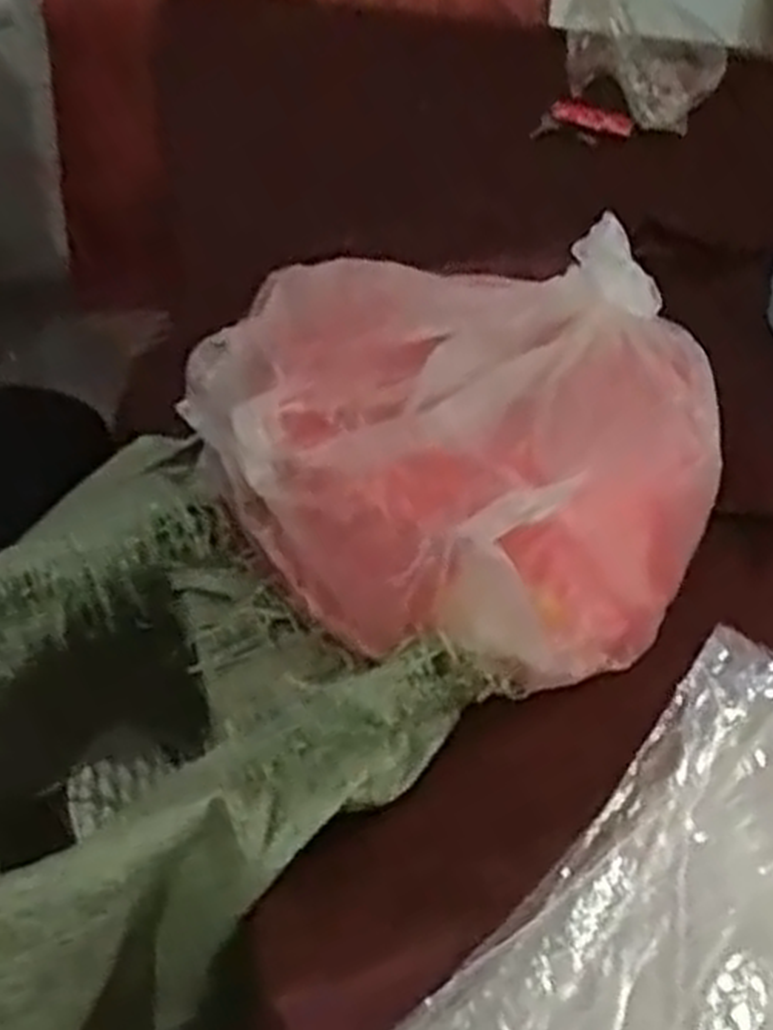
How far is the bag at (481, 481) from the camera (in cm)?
66.4
